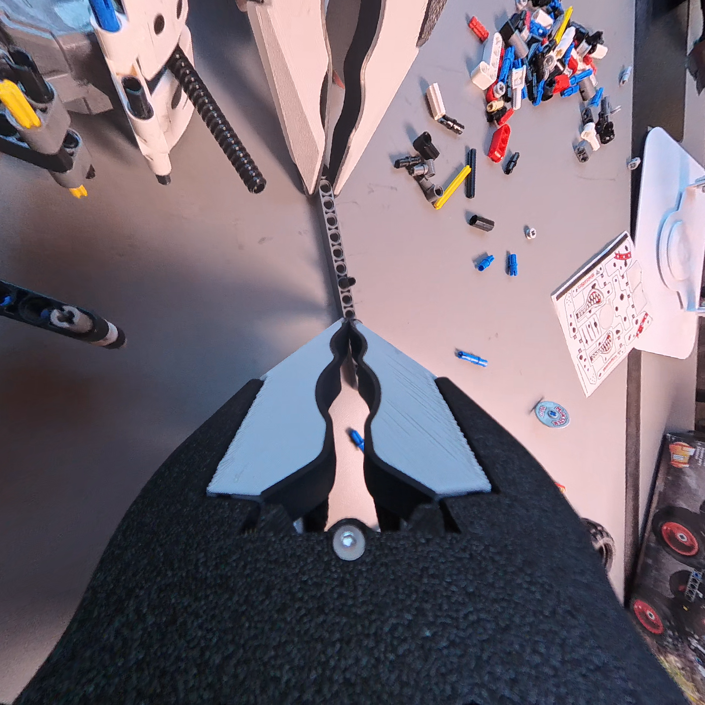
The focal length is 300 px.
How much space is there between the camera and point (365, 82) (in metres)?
0.118

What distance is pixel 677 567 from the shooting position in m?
0.300

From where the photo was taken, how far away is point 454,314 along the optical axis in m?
0.200

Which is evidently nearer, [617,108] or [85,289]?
[85,289]

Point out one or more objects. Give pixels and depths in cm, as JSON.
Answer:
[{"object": "short black pin", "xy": [346, 282], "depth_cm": 15.0}, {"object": "sticker sheet", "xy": [600, 313], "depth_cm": 27.2}]

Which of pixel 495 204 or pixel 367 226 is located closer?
pixel 367 226

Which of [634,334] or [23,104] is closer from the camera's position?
[23,104]

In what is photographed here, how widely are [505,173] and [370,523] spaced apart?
0.256 m

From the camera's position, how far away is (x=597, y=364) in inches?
10.85

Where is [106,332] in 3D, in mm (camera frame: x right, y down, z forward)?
(-68, -6, 82)

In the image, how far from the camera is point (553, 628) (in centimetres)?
4.3

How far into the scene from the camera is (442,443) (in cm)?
7.5

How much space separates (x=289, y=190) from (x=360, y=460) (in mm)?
152

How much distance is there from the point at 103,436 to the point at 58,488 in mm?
24

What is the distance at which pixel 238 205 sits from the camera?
0.456ft

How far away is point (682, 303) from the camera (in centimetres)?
33.8

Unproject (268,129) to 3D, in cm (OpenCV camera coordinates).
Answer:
(-4.0, -10.8, 14.3)

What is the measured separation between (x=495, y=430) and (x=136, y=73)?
5.60 inches
